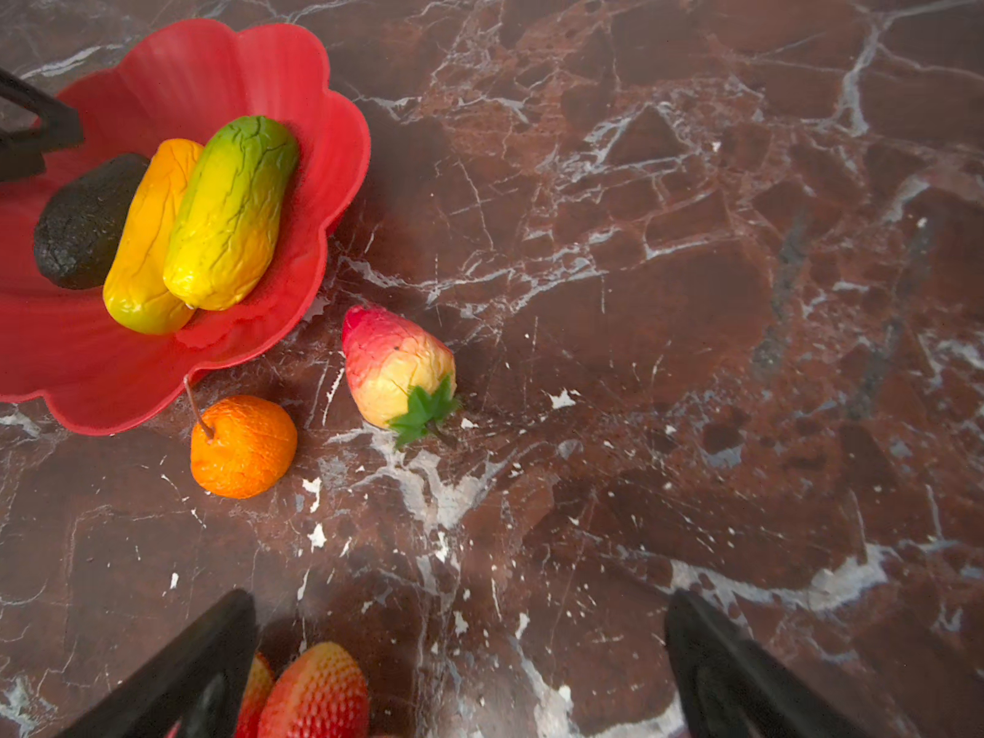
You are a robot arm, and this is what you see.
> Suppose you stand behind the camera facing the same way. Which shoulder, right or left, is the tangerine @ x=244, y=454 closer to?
left
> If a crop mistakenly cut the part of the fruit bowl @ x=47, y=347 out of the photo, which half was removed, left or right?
left
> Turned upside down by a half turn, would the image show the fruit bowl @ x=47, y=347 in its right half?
yes
